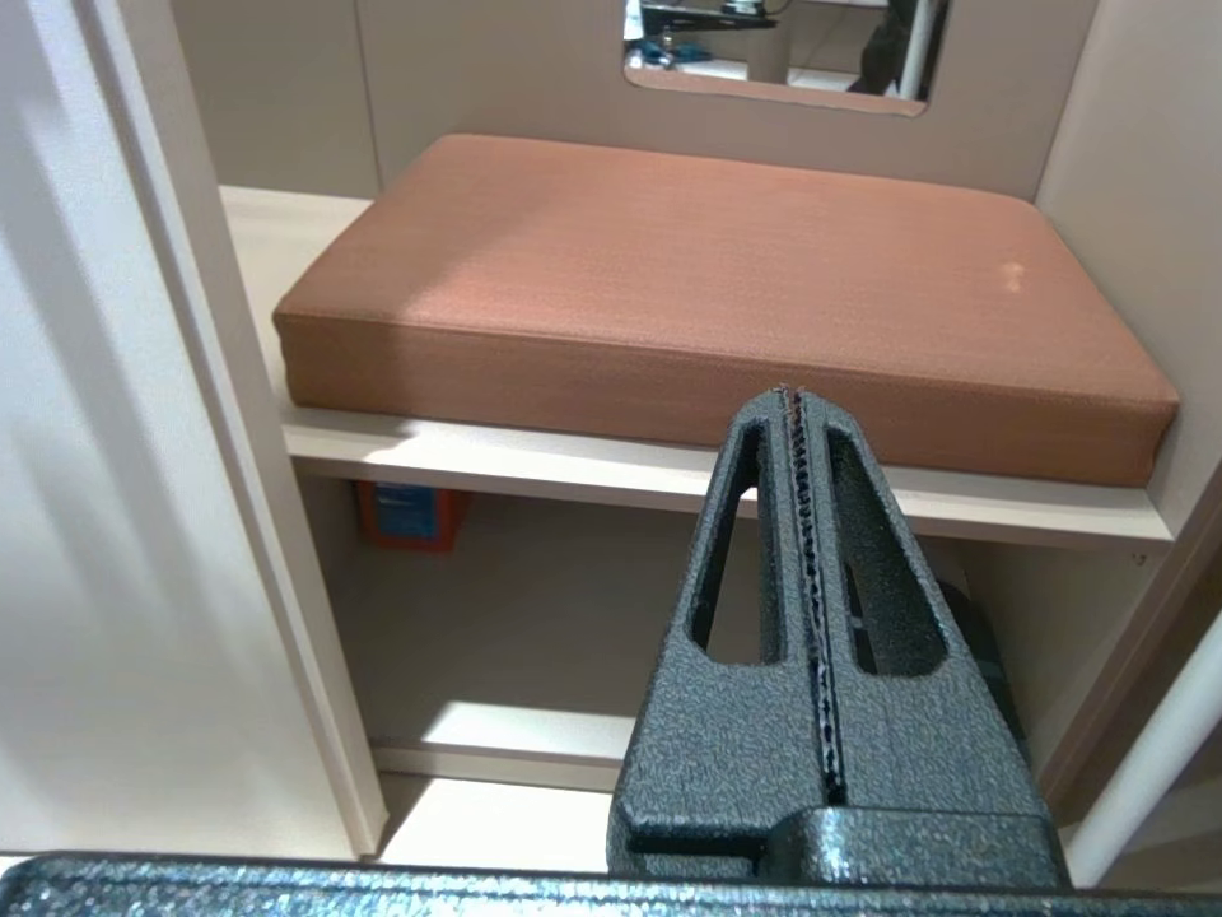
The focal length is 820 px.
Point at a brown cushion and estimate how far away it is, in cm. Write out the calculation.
Location: (573, 288)
Endpoints: (316, 262), (1138, 343)
Size in the image = √((1138 - 316)² + (343 - 262)²) = 826 px
Physical size ≈ 66.0 cm
Distance from the camera = focal length · physical size / size in the image = 820 · 66.0 / 826 = 65.5 cm
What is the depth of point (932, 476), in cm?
63.7
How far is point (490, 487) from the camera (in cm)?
60.5
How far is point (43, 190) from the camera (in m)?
0.388
